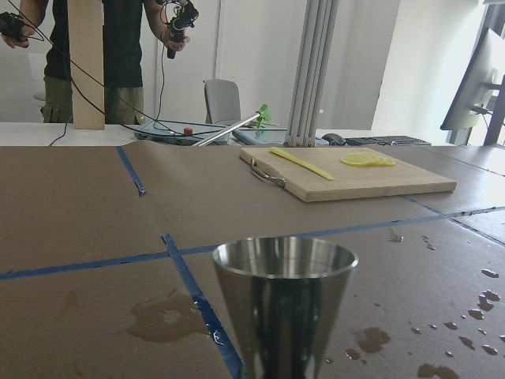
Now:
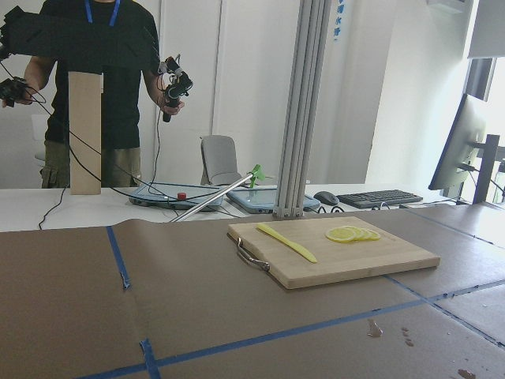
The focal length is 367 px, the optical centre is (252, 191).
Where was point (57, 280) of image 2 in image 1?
[70, 185]
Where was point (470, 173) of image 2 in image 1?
[483, 116]
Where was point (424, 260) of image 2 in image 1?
[440, 184]
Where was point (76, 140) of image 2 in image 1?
[78, 71]
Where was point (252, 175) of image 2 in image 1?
[259, 115]
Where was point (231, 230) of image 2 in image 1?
[244, 153]
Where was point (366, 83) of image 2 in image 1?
[377, 27]
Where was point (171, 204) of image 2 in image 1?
[177, 139]
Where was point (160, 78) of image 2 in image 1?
[164, 9]
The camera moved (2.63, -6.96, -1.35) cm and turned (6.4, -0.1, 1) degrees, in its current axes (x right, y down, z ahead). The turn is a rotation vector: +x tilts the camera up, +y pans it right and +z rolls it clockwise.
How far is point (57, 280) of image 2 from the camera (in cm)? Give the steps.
In image 1: (70, 185)
Lens distortion: small
Without the rotation = (70, 185) rotated by (-6.4, 0.1, -1) degrees = (70, 229)
Parallax in y = 229 - 280 = -51 px
Pixels from centre = 229 - 191 = 38 px
Depth = (focal length * move down - pixels from centre * move ahead) / parallax = (367 * (-6.96) - 38 * (-1.35)) / (-51) = (-2554.32 - (-51.3)) / (-51) = -2503.02 / (-51) = 49.1 cm
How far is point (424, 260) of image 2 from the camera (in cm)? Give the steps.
In image 1: (440, 184)
Lens distortion: small
Without the rotation = (440, 184) rotated by (-6.4, 0.1, -1) degrees = (442, 222)
Parallax in y = 222 - 260 = -38 px
Pixels from centre = 222 - 191 = 31 px
Depth = (focal length * move down - pixels from centre * move ahead) / parallax = (367 * (-6.96) - 31 * (-1.35)) / (-38) = (-2554.32 - (-41.85)) / (-38) = -2512.47 / (-38) = 66.1 cm
